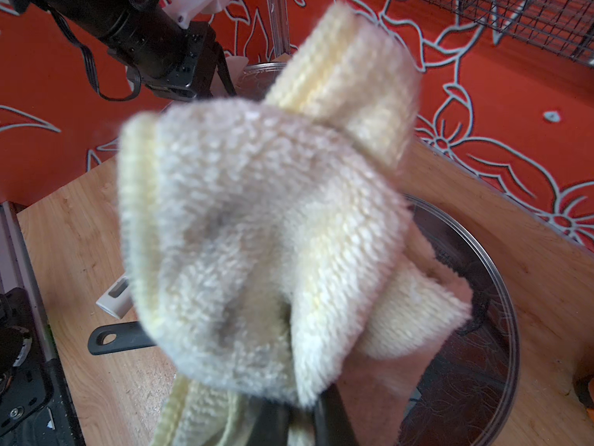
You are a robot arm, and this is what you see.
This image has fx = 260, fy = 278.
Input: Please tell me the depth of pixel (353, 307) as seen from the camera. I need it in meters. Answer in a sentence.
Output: Relative to the camera, pixel (353, 307) sits at a depth of 0.065 meters.
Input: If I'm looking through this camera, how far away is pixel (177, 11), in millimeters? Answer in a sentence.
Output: Looking through the camera, pixel (177, 11) is about 258 millimeters away.
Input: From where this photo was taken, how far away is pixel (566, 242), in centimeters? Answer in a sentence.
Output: From the viewpoint of this photo, pixel (566, 242) is 41.9 centimeters away.
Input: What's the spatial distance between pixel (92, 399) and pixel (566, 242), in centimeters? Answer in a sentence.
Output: The real-world distance between pixel (92, 399) and pixel (566, 242) is approximately 75.2 centimeters.
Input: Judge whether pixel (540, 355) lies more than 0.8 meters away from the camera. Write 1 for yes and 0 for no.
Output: 0
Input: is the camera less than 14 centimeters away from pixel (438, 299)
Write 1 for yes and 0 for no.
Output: 1
